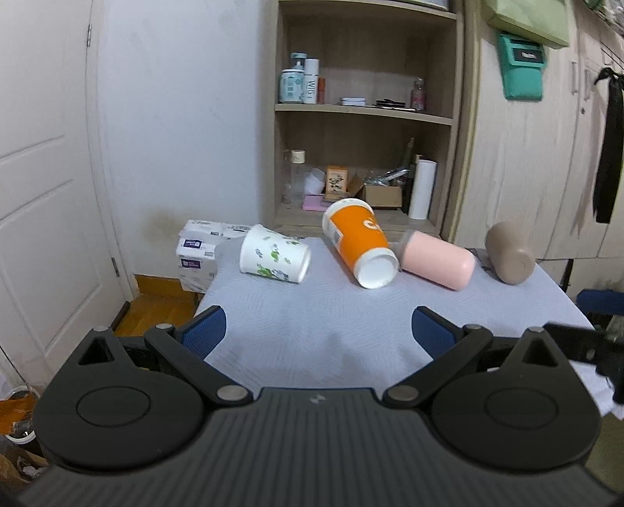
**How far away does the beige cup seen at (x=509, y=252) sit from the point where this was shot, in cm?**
It's about 38.1 cm away.

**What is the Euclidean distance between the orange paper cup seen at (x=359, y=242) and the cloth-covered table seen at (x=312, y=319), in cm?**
It comes to 12.2 cm.

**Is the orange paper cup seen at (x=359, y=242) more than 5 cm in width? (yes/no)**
yes

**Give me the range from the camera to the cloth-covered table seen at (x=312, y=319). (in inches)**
Roughly 12.9 in from the viewpoint.

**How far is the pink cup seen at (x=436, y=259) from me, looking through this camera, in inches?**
Maybe 15.1 in.

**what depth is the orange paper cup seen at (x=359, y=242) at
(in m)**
It's roughly 0.384 m from the lens.

